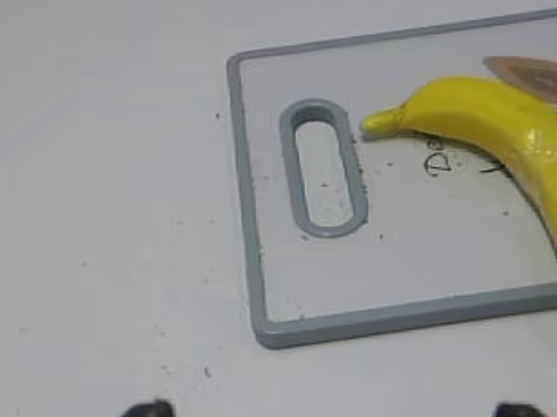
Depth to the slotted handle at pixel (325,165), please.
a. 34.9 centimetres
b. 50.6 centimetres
b
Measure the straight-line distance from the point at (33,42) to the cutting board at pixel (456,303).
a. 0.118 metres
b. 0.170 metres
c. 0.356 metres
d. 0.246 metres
c
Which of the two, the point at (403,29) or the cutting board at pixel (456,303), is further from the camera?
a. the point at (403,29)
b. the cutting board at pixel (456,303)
a
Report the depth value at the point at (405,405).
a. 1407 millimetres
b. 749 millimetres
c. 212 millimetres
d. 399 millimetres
d
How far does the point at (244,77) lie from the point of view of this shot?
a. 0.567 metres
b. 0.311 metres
a
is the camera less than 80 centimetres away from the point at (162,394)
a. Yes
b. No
a
